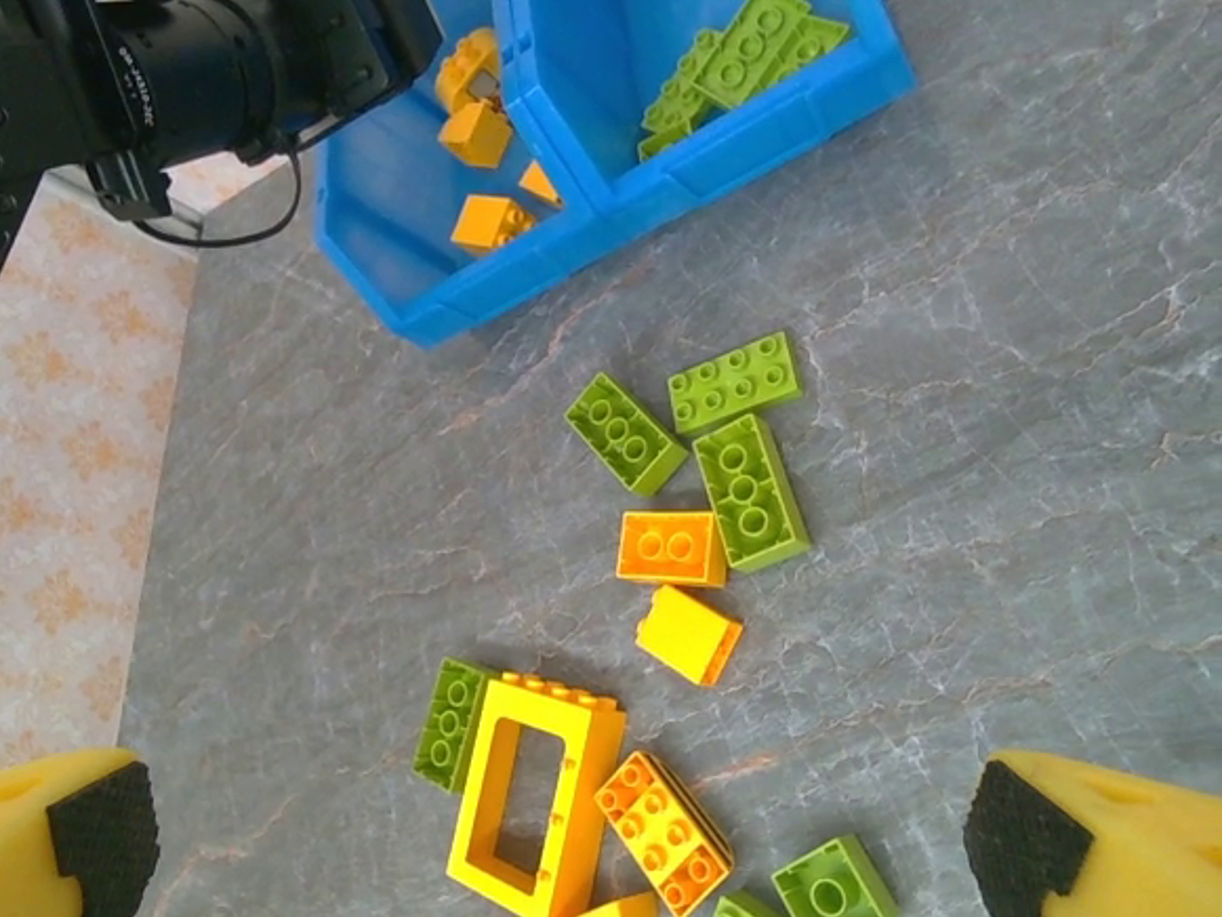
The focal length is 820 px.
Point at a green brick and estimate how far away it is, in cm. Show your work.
Pixel: (446, 724)
Edges: (434, 783), (469, 664)
Size in the image = sqrt((469 - 434)^2 + (783 - 664)^2) = 124 px
Real size ≈ 6.5 cm
Distance = focal length * real size / size in the image = 820 * 6.5 / 124 = 43.0 cm
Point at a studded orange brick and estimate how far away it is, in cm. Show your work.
Pixel: (663, 827)
Edges: (619, 771), (710, 892)
Size in the image = sqrt((710 - 619)^2 + (892 - 771)^2) = 151 px
Real size ≈ 6.1 cm
Distance = focal length * real size / size in the image = 820 * 6.1 / 151 = 33.1 cm
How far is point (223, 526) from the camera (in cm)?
65.9
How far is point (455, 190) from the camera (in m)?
0.578
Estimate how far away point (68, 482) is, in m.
0.758
